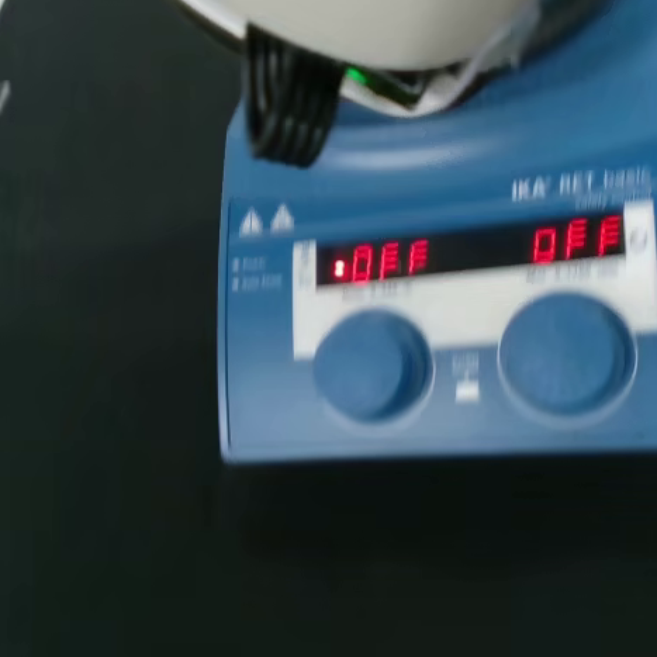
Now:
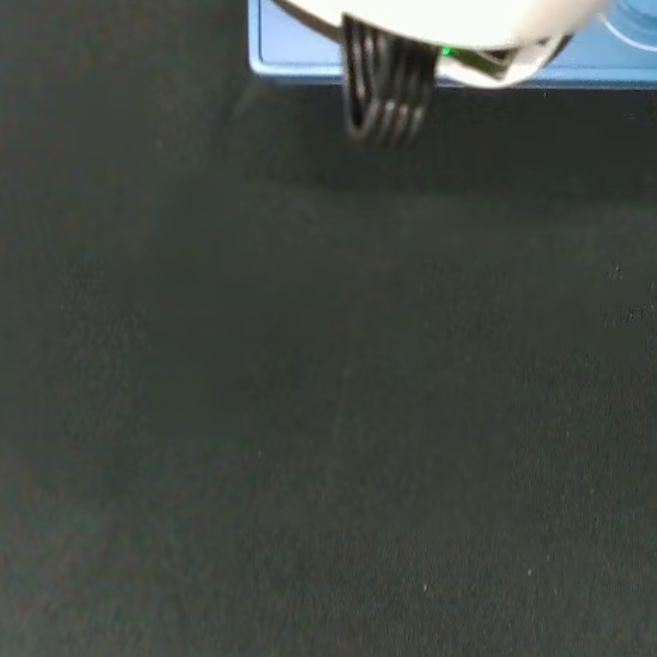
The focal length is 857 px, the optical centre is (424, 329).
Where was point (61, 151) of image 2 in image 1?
[66, 539]
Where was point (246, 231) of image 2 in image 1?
[226, 606]
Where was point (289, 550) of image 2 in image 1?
out of view
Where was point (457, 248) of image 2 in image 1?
[418, 611]
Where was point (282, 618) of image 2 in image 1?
out of view
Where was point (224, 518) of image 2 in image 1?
out of view
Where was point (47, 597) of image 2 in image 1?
out of view
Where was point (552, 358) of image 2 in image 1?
out of view
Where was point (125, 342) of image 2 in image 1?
out of view
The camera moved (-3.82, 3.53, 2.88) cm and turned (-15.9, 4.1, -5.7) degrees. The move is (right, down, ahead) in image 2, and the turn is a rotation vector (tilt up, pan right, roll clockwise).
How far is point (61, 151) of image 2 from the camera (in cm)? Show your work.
In image 1: (66, 539)
Lens distortion: small
With the camera's turn undone = (66, 539) rotated by (15.9, -4.1, 5.7) degrees = (-7, 261)
Parallax in y = 261 - 151 = 110 px
Pixels from centre = 261 - 329 = -68 px
Depth = (focal length * move down - pixels from centre * move ahead) / parallax = (857 * 3.53 - (-68) * 2.88) / 110 = (3025.21 - (-195.84)) / 110 = 3221.05 / 110 = 29.3 cm
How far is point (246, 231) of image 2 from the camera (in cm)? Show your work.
In image 1: (226, 606)
Lens distortion: small
With the camera's turn undone = (226, 606) rotated by (15.9, -4.1, 5.7) degrees = (156, 339)
Parallax in y = 339 - 231 = 108 px
Pixels from centre = 339 - 329 = 10 px
Depth = (focal length * move down - pixels from centre * move ahead) / parallax = (857 * 3.53 - 10 * 2.88) / 108 = (3025.21 - 28.8) / 108 = 2996.41 / 108 = 27.7 cm
